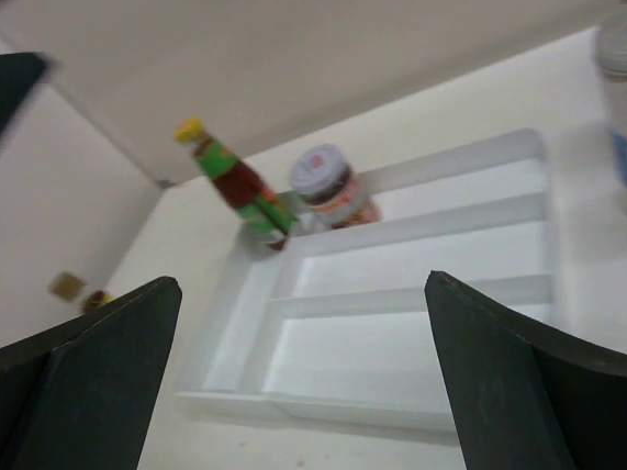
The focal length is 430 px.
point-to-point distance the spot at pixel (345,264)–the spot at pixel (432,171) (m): 0.136
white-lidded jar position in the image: (331,187)
